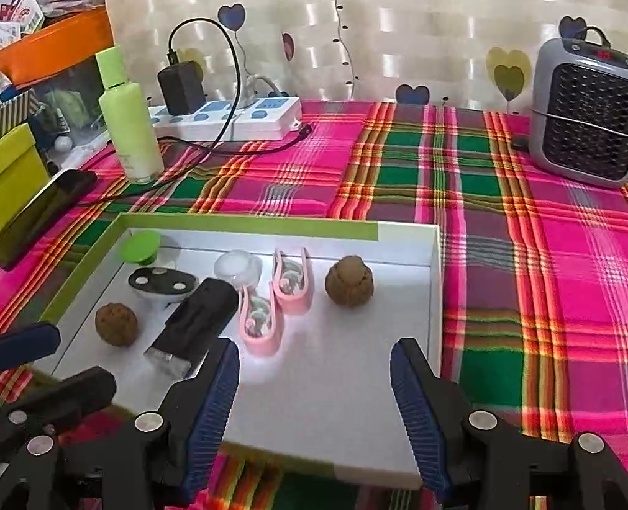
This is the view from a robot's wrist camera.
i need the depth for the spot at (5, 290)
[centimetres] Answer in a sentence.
In camera coordinates, the spot at (5, 290) has a depth of 28.4 centimetres.
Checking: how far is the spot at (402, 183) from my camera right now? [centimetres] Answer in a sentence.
In camera coordinates, the spot at (402, 183) has a depth of 32.3 centimetres.
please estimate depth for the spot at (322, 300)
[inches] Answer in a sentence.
In this image, the depth of the spot at (322, 300) is roughly 9.2 inches.
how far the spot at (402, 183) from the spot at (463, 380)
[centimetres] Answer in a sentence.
The spot at (463, 380) lies at a distance from the spot at (402, 183) of about 18.9 centimetres.
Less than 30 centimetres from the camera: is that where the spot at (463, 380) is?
yes
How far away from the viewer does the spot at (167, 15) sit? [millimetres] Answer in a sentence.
In camera coordinates, the spot at (167, 15) has a depth of 493 millimetres.
